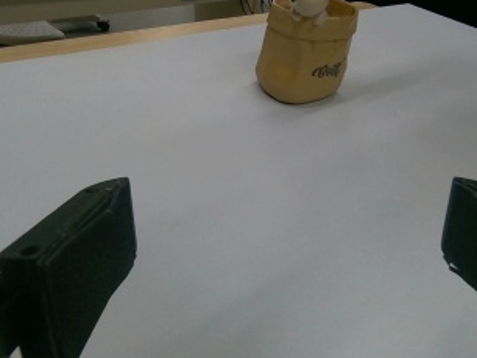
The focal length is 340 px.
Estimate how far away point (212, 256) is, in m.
0.184
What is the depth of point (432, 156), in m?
0.271
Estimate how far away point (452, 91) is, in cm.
36.6
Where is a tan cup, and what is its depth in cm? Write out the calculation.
Location: (303, 59)
Endpoints: (264, 39), (346, 58)
Size in pixels = √((346 − 264)² + (58 − 39)²) = 84 px
Physical size ≈ 7.5 cm
Distance = focal length × physical size / size in pixels = 340 × 7.5 / 84 = 30.4 cm
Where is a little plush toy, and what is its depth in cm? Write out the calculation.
Location: (309, 3)
Endpoints: (290, 4), (328, 4)
Size in pixels = 328 − 290 = 38 px
Physical size ≈ 2.8 cm
Distance = focal length × physical size / size in pixels = 340 × 2.8 / 38 = 25.1 cm
